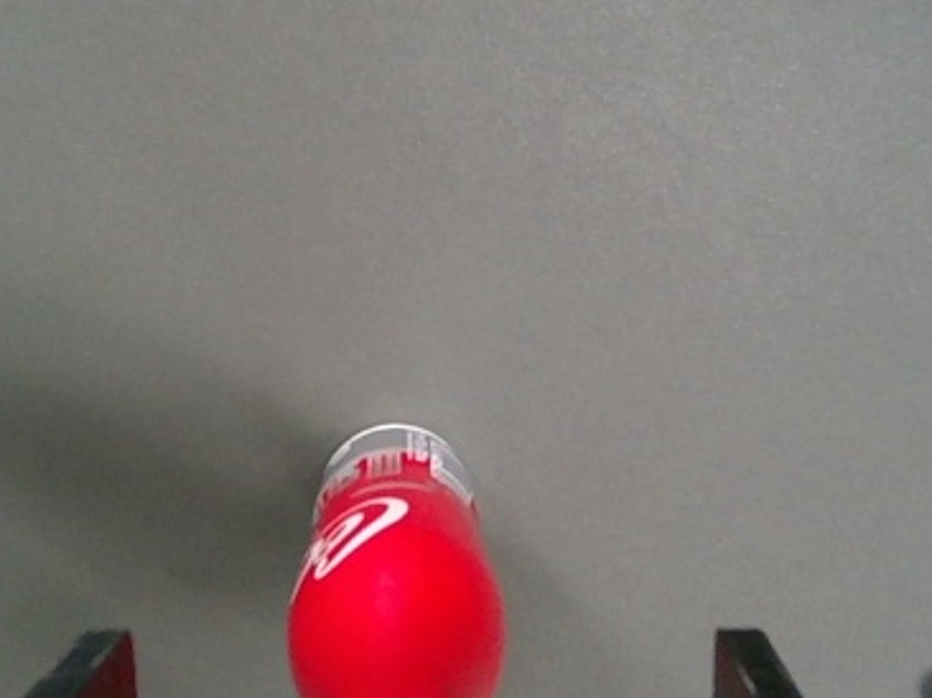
Estimate the camera's range to the bottle. Tell me briefly.
Around 7.8 inches.
How far sideways must you move the gripper to be aligned with the bottle? Tell me briefly.
Around 0.3 inches left.
